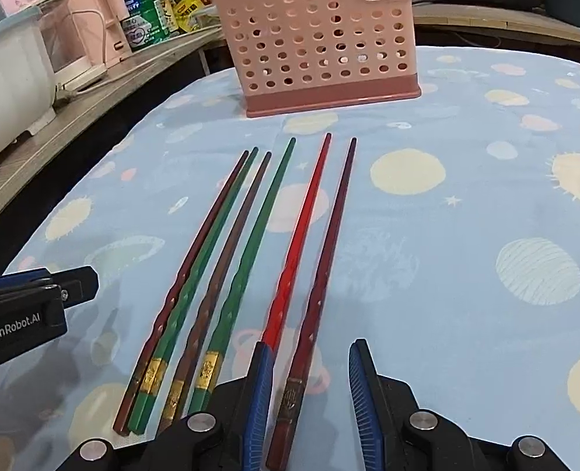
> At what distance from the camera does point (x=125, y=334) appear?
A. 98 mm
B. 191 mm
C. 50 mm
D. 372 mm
B
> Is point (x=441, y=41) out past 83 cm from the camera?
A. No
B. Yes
A
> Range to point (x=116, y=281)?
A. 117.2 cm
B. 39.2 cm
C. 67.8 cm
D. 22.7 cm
D
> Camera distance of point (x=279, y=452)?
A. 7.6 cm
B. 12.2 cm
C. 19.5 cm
B
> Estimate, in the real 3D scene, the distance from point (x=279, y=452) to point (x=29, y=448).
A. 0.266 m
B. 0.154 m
B
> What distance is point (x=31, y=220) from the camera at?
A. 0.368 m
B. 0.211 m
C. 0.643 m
A
